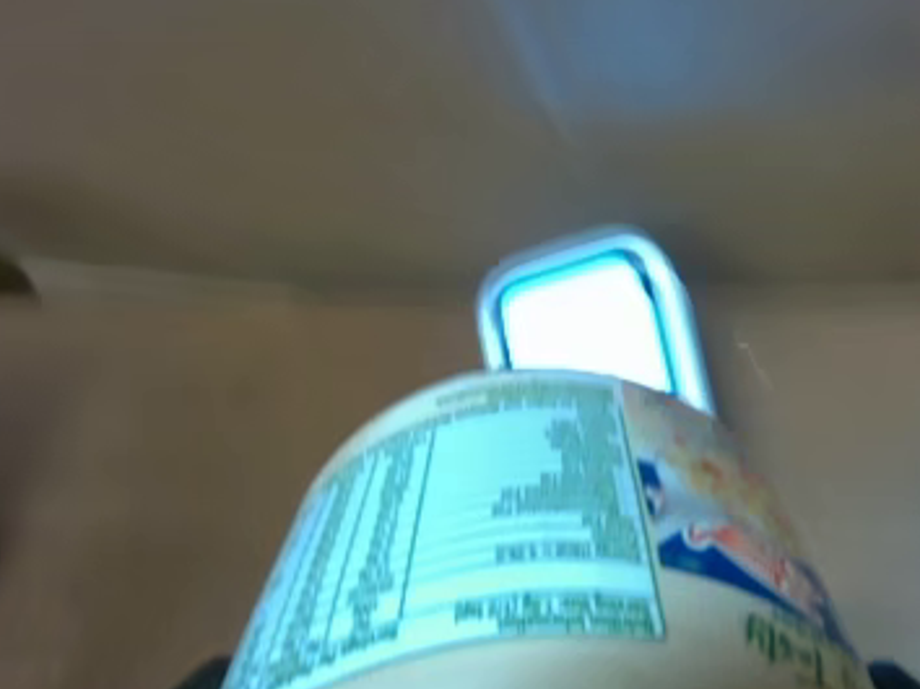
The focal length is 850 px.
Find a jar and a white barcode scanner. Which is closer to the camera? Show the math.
Jar: pixel (528, 581), depth ≈ 7.2 cm
White barcode scanner: pixel (583, 323), depth ≈ 36.1 cm
Comparison: 7.2 < 36.1
Closer: jar
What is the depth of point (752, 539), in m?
0.09
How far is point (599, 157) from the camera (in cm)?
38.2
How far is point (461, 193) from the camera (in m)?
0.43
